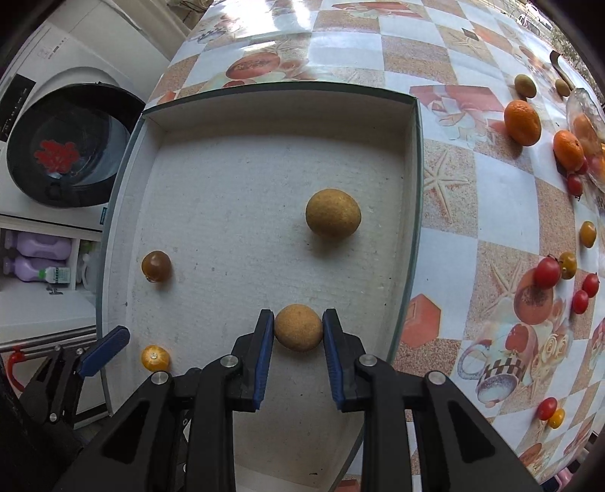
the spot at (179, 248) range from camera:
15 centimeters
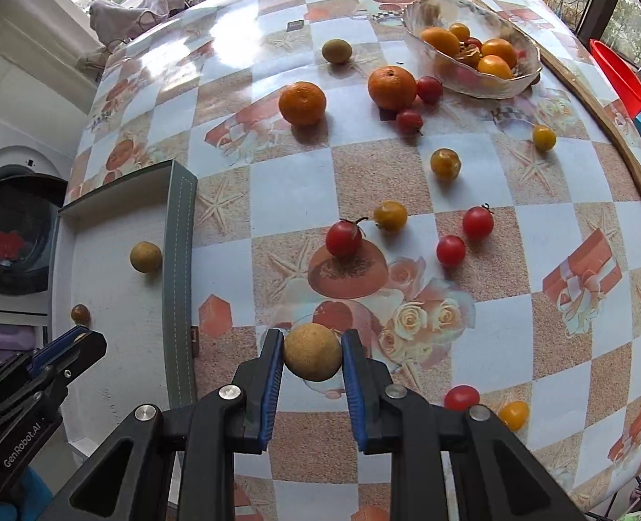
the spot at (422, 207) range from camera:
18 centimeters
